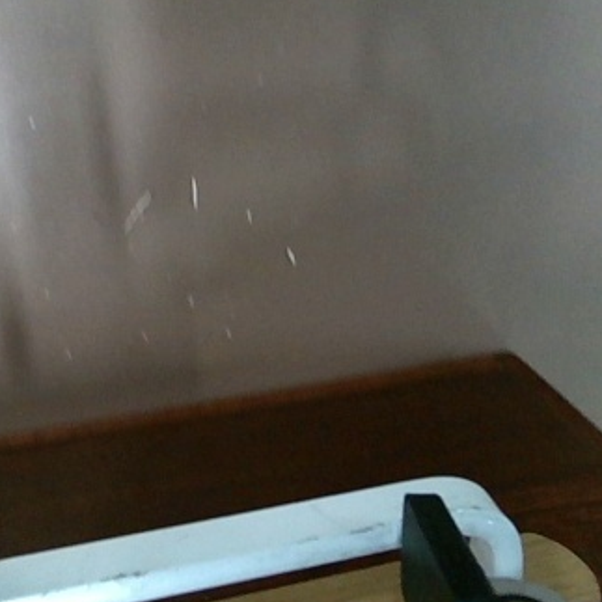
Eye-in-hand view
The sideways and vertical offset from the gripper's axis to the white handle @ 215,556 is 1 cm to the right and 1 cm down.
